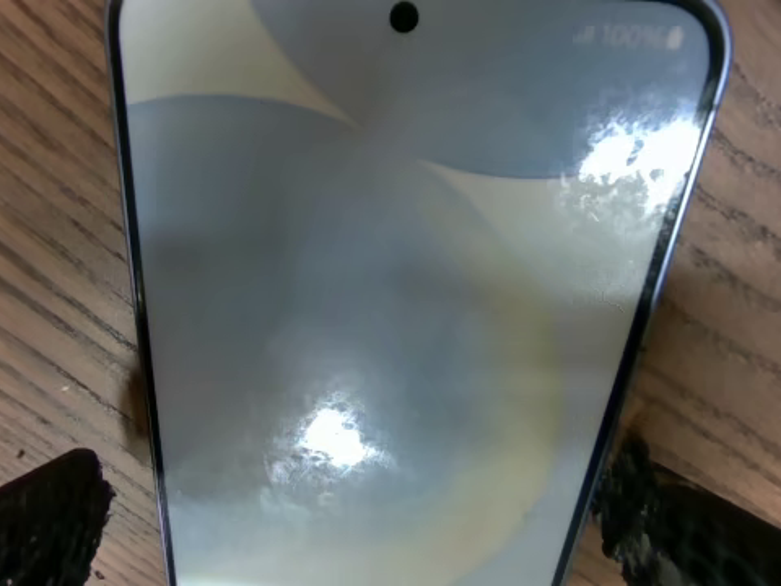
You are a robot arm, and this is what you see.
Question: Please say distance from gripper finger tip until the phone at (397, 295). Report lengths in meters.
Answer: about 0.039 m

